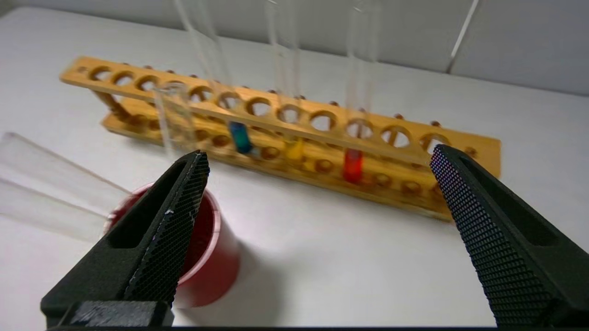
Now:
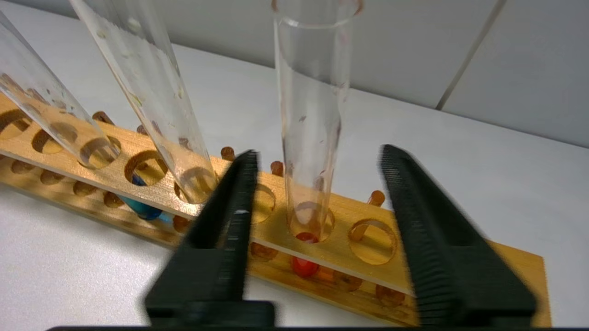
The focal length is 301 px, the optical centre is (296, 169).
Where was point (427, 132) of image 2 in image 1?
[438, 89]
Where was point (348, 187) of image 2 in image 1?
hidden
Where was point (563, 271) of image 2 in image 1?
[540, 177]
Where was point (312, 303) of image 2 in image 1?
[358, 200]
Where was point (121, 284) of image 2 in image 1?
[231, 194]
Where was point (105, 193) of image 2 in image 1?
[214, 138]
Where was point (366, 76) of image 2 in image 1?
[389, 51]
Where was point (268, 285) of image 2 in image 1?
[327, 191]
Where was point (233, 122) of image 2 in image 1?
hidden
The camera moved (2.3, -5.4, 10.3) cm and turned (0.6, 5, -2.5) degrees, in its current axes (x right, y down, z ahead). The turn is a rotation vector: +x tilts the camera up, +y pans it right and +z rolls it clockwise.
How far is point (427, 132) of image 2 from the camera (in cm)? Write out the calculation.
Same point in image 1: (438, 89)
Lens distortion: small
Without the rotation = (438, 89) rotated by (-0.6, -5, 2.5) degrees = (410, 101)
Disparity in y = 101 − 132 = -31 px
Pixels from centre = 101 − 169 = -68 px
Depth = (focal length × move down − pixels from centre × move ahead) / disparity = (301 × (-5.4) − (-68) × 10.3) / (-31) = (-1625.4 − (-700.4)) / (-31) = -925 / (-31) = 29.8 cm
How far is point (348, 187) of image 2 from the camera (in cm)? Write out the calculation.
Same point in image 1: hidden, so can't triangulate
Depth by eye ≈ 25.4 cm
